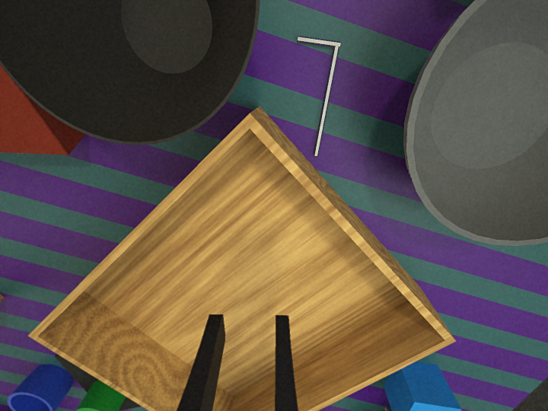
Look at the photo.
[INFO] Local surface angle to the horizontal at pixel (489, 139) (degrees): 0
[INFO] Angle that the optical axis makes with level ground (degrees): 67
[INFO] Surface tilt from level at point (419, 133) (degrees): 46
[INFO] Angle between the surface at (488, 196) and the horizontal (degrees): 49
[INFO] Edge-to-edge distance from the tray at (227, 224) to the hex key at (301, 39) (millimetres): 5
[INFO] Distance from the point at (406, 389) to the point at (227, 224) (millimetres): 188
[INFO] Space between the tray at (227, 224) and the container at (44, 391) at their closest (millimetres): 96
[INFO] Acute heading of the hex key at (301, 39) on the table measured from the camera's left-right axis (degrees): 83
